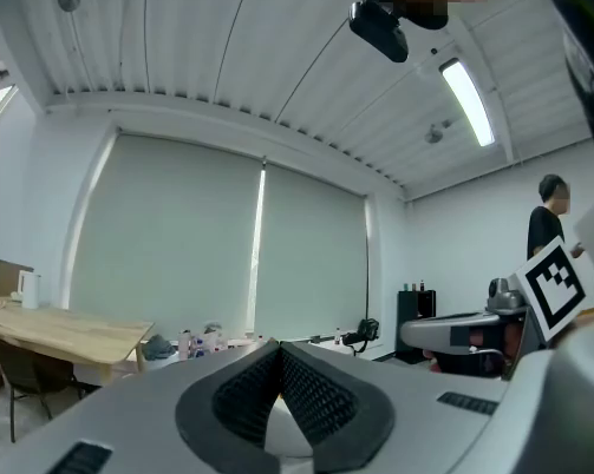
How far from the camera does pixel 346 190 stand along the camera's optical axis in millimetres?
2758

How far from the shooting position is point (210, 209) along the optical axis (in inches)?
66.31

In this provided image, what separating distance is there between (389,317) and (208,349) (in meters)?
2.414

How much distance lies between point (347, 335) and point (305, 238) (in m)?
1.361

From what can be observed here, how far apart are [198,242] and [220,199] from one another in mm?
503

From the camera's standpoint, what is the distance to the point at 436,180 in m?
2.677

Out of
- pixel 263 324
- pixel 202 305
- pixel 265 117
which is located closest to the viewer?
pixel 202 305

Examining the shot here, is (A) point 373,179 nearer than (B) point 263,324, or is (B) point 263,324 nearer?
(B) point 263,324

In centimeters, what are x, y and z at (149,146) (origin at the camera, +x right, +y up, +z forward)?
(-154.2, 101.7, 146.0)

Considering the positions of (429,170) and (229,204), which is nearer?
(229,204)

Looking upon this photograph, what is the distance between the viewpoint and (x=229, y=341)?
1490 millimetres

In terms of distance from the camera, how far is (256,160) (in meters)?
2.093

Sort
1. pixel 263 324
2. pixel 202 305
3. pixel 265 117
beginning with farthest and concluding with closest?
pixel 265 117 → pixel 263 324 → pixel 202 305

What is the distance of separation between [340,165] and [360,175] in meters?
0.399

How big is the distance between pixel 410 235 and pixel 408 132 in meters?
1.875

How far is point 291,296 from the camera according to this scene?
1.890 metres

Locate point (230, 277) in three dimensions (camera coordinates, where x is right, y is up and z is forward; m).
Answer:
(-0.646, -0.397, 1.643)

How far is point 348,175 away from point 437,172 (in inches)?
62.61

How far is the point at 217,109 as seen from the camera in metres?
1.653

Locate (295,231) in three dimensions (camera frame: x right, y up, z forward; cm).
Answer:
(-1.2, 6.3, 210.5)

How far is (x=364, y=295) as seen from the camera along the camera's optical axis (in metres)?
2.499

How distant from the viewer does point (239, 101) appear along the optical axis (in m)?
1.664
